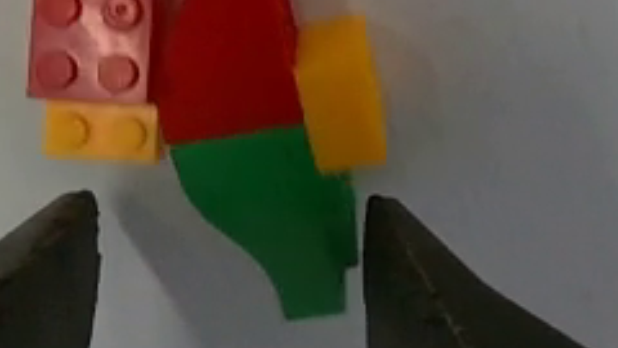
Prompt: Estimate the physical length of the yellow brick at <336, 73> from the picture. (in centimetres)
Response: About 2.0 cm

